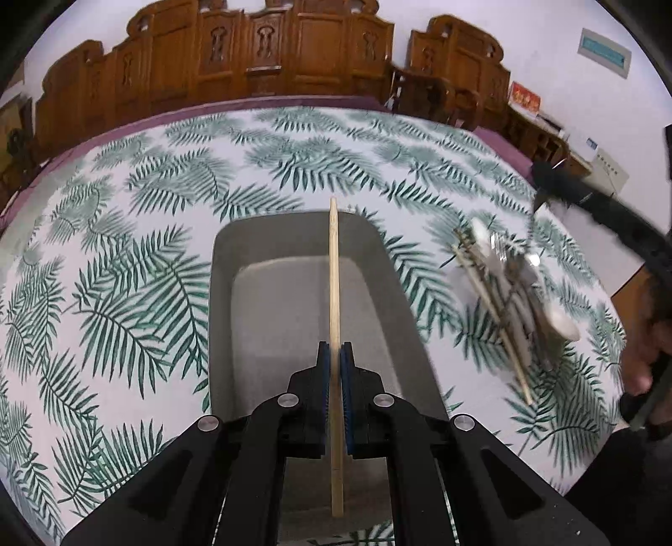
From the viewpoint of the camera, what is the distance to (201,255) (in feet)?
0.74

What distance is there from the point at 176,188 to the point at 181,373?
0.26m

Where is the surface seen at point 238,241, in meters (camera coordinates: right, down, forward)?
(-0.078, -0.035, 0.195)

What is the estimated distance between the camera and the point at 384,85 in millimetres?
956

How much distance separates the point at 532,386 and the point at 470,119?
870mm

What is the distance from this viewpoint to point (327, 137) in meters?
0.41

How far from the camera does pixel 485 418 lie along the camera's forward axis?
0.550 feet

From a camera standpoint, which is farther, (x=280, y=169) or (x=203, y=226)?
(x=280, y=169)

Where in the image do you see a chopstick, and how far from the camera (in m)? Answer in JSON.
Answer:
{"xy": [334, 294], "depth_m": 0.146}

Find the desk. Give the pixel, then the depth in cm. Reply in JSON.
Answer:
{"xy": [126, 261], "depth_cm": 21.0}

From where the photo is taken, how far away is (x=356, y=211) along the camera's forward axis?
0.953ft

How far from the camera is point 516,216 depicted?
359mm

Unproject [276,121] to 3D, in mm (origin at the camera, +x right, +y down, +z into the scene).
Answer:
(-123, -339, 444)

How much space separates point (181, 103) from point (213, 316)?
1.27 meters

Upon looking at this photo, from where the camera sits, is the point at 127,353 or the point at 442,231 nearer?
the point at 127,353

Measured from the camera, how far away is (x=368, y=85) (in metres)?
0.96

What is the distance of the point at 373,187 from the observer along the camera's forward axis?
0.33 metres

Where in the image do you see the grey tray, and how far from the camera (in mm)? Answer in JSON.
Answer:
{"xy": [223, 294], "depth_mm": 174}

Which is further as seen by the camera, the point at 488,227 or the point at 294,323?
the point at 488,227

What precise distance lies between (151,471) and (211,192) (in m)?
0.31
